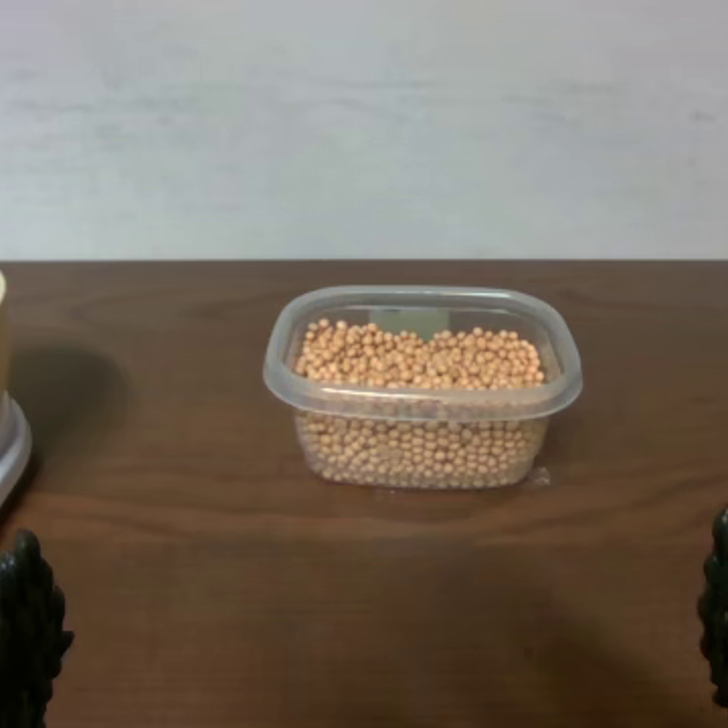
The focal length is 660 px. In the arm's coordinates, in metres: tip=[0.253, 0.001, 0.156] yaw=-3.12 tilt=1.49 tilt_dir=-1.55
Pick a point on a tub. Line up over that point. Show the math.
Tub: at (421, 413)
Going straight down, the gripper lands: below the picture
Gap right in the picture ≈ 0.024 m
Gap up in the picture ≈ 0.186 m
Picture right, in the arm's axes = (cos(yaw), sin(yaw)) = (cos(-3.12), sin(-3.12)) = (-1.000, -0.022)
Picture up, in the arm's axes = (-sin(yaw), cos(yaw)) = (0.022, -1.000)
Move = gap right × picture right + gap up × picture up = 0.024 × (-1.000, -0.022) + 0.186 × (0.022, -1.000) = (-0.020, -0.187) m
Goal = tip + move = (0.253, 0.001) + (-0.020, -0.187) = (0.233, -0.186) m
Distance to move = √((-0.020)² + (-0.187)²) = 0.188 m
Lined up before the move (within 0.02 m)? 0.188 ≥ 0.02, so no
